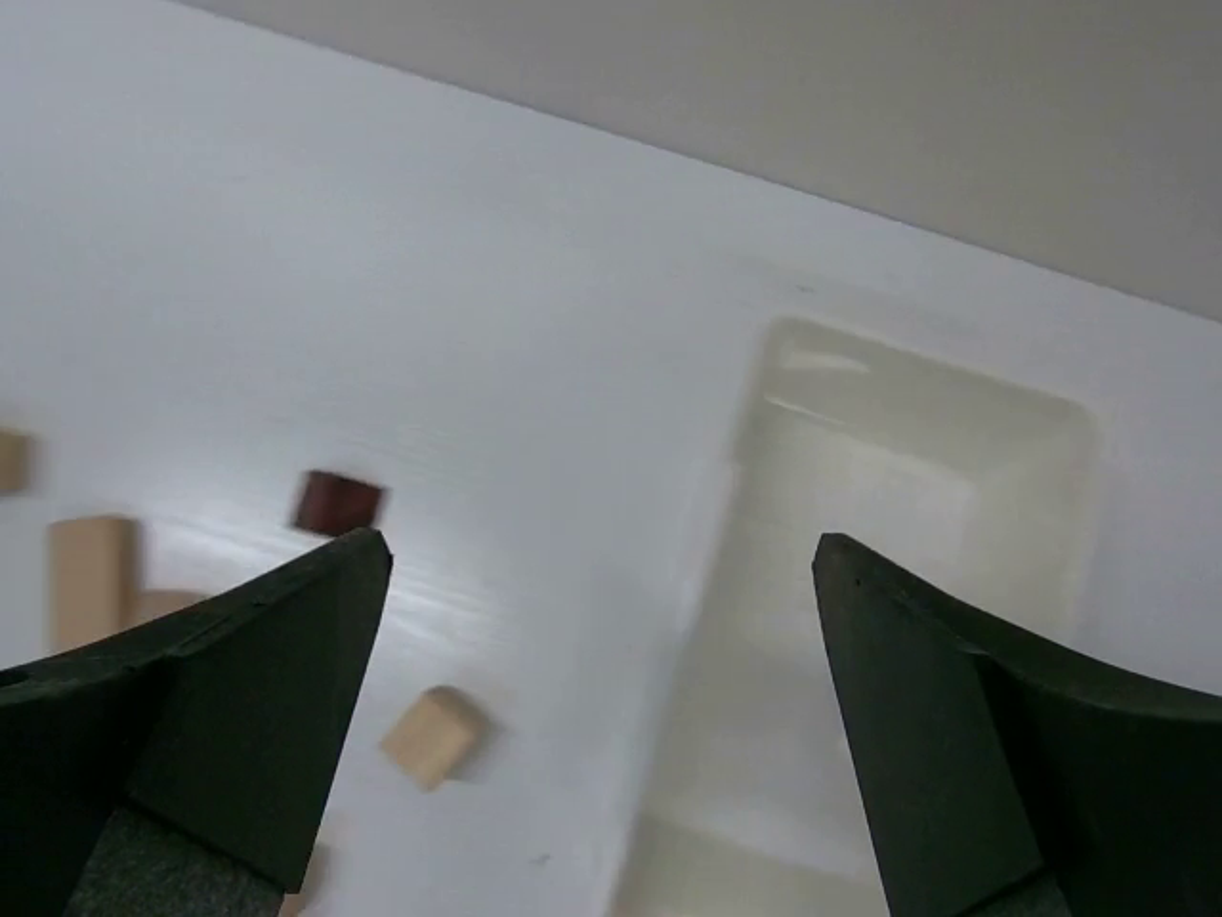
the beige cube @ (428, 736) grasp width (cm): 4.4
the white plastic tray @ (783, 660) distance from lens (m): 0.351
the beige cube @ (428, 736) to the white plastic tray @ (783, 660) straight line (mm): 163
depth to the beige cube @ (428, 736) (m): 0.312
